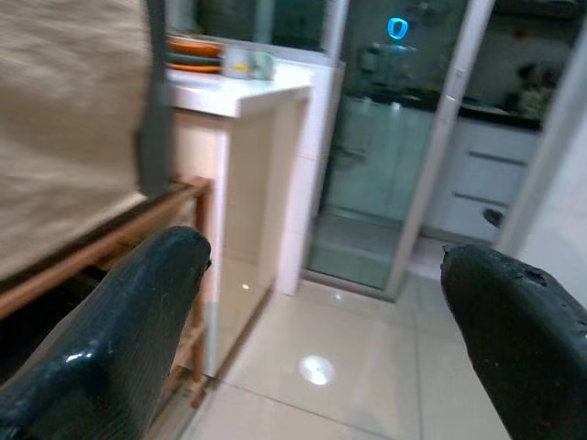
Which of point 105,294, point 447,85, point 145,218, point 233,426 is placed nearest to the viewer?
point 105,294

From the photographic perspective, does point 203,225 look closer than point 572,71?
Yes

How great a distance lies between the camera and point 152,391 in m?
0.071

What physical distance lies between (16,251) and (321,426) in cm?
80.7

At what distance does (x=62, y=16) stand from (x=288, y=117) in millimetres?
693

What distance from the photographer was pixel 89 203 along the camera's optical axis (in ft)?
1.425

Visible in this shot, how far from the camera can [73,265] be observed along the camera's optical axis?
16.63 inches

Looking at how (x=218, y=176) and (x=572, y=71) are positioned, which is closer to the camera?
(x=218, y=176)

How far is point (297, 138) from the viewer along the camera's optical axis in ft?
3.746

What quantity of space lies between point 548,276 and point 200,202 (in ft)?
2.240

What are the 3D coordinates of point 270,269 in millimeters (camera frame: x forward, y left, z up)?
(1199, 77, -176)

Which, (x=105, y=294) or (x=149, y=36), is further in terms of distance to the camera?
(x=149, y=36)

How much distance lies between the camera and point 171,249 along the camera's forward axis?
0.272 feet

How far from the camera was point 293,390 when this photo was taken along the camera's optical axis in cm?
98.8

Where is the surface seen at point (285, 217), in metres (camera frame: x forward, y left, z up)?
(1.235, 0.027, -0.011)

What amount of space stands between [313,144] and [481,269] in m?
1.087

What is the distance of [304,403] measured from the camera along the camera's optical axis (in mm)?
957

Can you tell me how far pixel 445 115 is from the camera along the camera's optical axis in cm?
116.6

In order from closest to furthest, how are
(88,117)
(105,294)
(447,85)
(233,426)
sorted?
(105,294)
(88,117)
(233,426)
(447,85)

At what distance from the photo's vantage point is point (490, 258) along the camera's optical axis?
8.2 cm

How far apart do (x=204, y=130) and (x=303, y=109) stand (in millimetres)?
482

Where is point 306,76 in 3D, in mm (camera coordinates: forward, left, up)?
(1085, -38, 403)

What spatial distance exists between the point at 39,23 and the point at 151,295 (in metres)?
0.367
